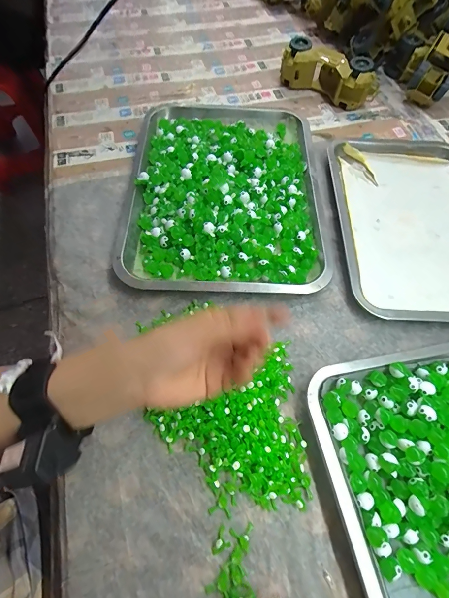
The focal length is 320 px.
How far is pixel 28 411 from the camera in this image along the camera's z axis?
0.817 feet

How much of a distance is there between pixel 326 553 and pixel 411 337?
23.4 cm

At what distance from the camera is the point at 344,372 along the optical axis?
32.6 centimetres

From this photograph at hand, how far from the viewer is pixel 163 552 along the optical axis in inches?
10.49

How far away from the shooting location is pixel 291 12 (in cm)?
74.3

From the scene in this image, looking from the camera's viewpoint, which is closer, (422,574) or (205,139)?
(422,574)

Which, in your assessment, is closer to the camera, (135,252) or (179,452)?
(179,452)

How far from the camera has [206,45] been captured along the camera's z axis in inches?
25.79

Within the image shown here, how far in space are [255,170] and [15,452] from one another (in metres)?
0.42

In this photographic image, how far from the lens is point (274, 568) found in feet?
0.87

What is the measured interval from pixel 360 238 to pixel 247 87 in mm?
381

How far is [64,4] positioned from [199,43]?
16.81 inches

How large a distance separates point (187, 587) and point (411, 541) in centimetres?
18.7

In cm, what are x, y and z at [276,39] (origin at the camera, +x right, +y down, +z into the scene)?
(11.1, -55.4, 68.2)

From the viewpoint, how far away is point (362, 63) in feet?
1.74

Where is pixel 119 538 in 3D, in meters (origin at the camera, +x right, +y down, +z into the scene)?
(-0.088, 0.202, 0.271)

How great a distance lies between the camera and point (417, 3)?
0.56 metres

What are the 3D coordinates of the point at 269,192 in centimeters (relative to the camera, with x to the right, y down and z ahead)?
(6.2, -14.9, 44.5)

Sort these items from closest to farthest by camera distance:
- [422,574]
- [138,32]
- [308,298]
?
1. [422,574]
2. [308,298]
3. [138,32]

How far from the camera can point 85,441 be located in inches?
11.93

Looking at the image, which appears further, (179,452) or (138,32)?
(138,32)

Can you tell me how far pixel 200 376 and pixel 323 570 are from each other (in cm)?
19.2

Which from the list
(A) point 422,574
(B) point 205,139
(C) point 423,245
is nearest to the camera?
(A) point 422,574
